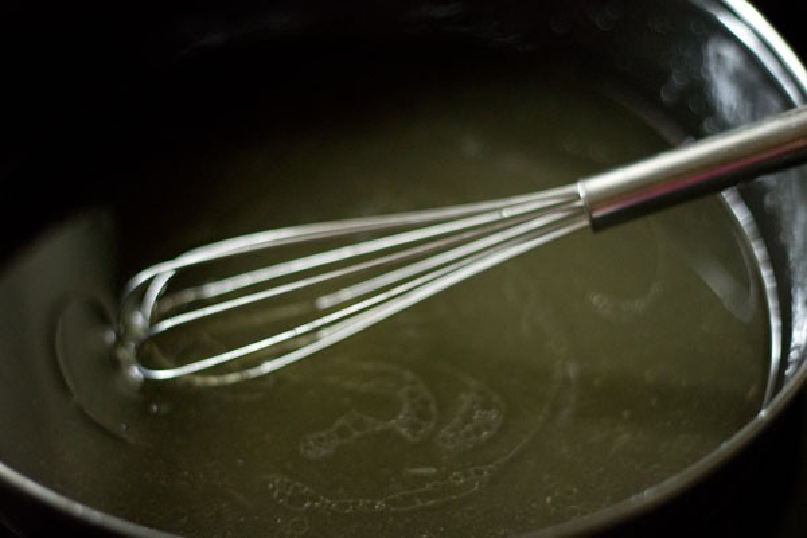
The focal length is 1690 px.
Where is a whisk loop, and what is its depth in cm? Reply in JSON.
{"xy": [344, 303], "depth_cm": 44.5}
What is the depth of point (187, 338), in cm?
43.8
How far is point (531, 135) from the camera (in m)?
0.489
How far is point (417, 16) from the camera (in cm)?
51.6
